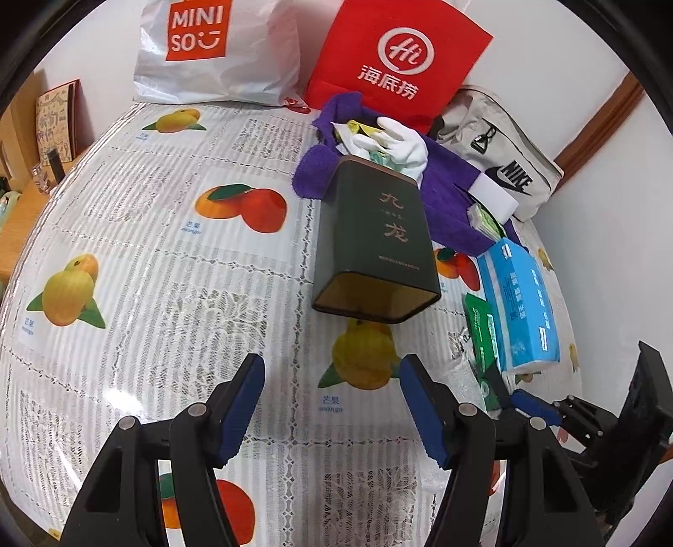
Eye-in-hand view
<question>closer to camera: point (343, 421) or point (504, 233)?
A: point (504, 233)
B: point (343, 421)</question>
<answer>B</answer>
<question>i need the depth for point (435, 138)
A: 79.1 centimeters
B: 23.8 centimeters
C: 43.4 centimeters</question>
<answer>C</answer>
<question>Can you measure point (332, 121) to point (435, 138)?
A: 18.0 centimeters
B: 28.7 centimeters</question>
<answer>B</answer>
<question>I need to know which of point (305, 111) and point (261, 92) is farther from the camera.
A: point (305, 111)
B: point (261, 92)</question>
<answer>A</answer>
